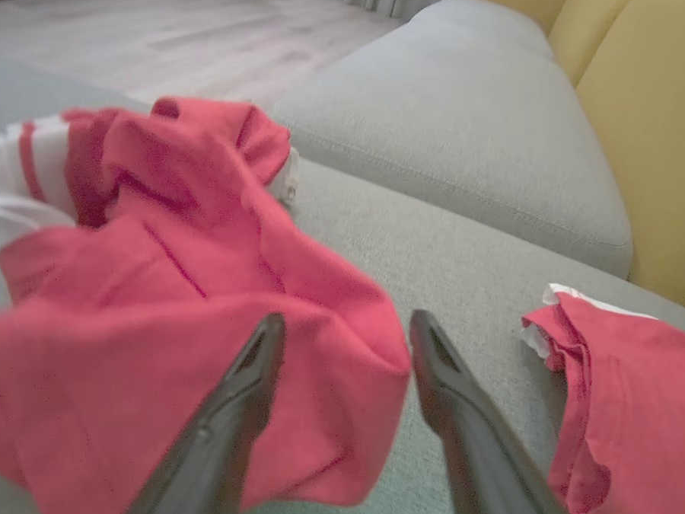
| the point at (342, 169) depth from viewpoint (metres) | 0.509 |
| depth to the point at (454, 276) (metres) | 0.276 |
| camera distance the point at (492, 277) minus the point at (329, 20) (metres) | -2.322 |
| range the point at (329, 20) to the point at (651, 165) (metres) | 2.527 |
